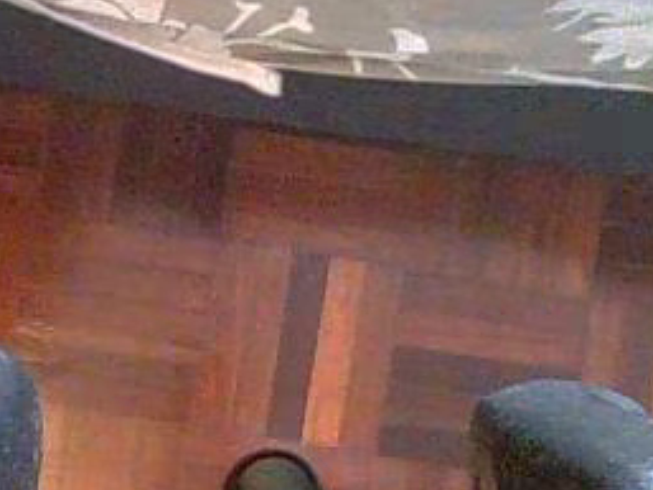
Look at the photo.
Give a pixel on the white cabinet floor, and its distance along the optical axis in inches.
I don't see the white cabinet floor anywhere in the frame.
Find the distance between the parquet floor seen at (x=379, y=303) and the camera. Answer in a sentence.
Relative to the camera, the parquet floor seen at (x=379, y=303) sits at a depth of 27.3 inches.
What is the distance between point (x=628, y=178) and point (x=400, y=49), measured point to point? Answer in a sentence.
Measured point to point, point (x=628, y=178) and point (x=400, y=49) are 13.2 inches apart.
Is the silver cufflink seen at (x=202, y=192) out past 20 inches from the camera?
The camera can't see the silver cufflink from here.
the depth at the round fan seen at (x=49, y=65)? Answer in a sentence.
I'd need a view that shows the round fan, and this one doesn't.
